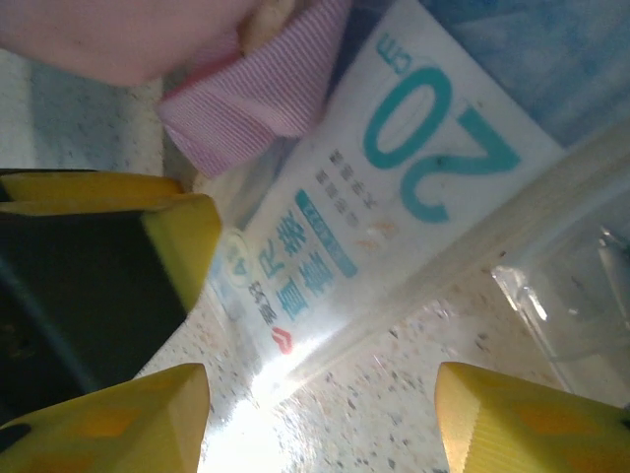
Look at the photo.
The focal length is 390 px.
<question>Give a pixel on the printed flat packet, and its distance along the optical axis in cm.</question>
<answer>x=394, y=188, 10 cm</answer>
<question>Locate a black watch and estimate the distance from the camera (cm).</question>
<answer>not in view</answer>
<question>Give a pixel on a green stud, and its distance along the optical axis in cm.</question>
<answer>no green stud in view</answer>
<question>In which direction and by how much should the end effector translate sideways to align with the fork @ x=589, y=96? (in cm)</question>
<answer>not visible</answer>
